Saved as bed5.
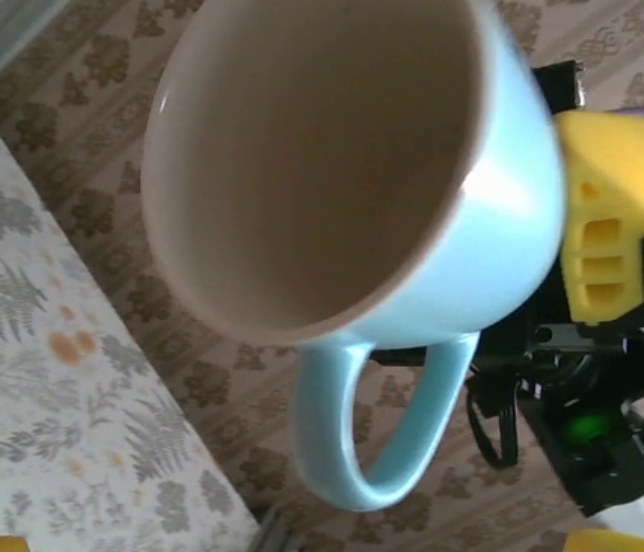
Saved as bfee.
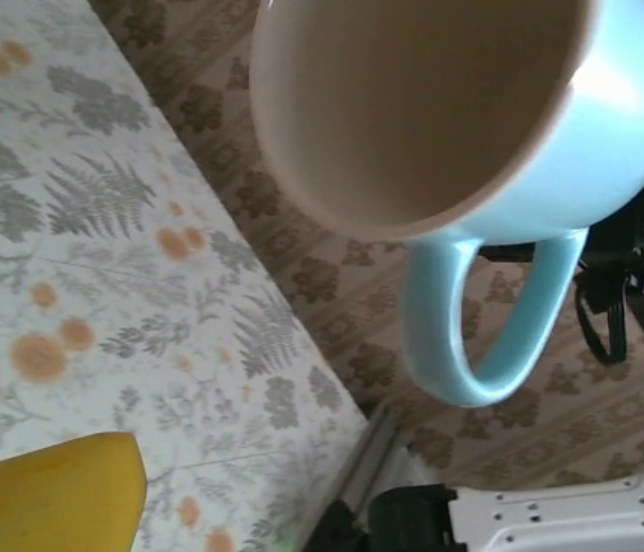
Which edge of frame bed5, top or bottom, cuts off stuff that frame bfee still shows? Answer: Bottom.
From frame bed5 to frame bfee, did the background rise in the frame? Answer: Yes.
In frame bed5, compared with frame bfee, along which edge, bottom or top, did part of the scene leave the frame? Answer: Bottom.
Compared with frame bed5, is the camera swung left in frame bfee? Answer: Yes.
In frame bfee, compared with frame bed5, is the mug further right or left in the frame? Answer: Right.
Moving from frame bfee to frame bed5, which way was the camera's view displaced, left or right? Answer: Right.
